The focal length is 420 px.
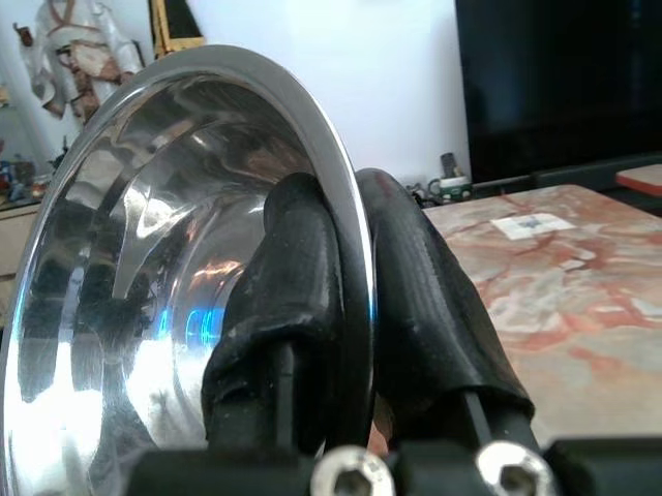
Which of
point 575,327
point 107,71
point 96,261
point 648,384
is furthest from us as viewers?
point 107,71

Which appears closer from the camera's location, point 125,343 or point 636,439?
point 636,439

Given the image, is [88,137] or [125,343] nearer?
[88,137]

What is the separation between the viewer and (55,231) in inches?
6.06

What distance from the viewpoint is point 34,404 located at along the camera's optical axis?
6.06 inches

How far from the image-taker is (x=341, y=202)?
0.067 meters

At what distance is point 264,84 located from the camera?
85 mm

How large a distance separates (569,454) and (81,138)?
15.0 centimetres

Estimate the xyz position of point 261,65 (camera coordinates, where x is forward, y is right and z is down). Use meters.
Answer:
(0.086, -0.014, -0.036)

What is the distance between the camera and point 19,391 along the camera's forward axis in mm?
153

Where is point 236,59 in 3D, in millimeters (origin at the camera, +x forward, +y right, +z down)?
(90, -20, -39)

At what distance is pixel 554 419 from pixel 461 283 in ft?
1.029

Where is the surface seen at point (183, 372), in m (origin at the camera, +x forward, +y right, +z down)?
(0.159, -0.055, 0.049)

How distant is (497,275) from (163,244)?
48.6 cm

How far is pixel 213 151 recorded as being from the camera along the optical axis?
13.7 centimetres

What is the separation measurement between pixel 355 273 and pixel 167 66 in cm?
7.9

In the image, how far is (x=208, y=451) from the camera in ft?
0.181

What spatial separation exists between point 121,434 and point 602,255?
0.586 meters

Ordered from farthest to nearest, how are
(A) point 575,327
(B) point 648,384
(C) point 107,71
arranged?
(C) point 107,71 > (A) point 575,327 > (B) point 648,384

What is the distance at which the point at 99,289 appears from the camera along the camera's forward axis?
0.166 m

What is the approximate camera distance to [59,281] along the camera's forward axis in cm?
16.1

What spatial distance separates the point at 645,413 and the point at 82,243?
0.368 meters

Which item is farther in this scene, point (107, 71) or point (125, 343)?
point (107, 71)
